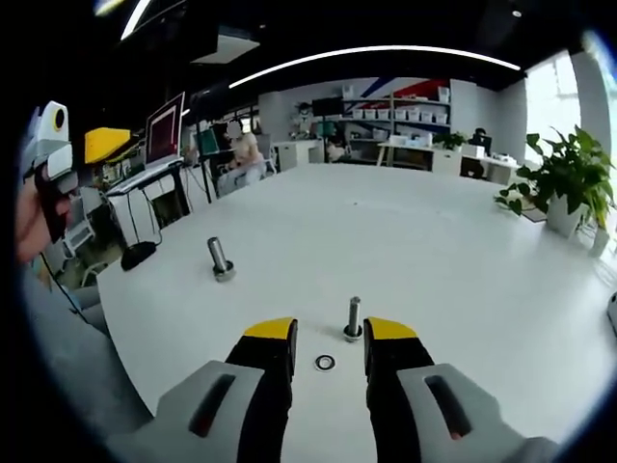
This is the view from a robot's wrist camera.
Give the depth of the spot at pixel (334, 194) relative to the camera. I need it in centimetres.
63.3 cm
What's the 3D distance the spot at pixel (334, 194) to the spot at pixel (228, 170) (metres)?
1.954 m
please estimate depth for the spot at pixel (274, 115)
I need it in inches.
176.3 in
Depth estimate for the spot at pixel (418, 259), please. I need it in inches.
12.3 in
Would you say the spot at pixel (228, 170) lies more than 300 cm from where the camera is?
no
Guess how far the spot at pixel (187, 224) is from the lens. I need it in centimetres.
48.9 cm
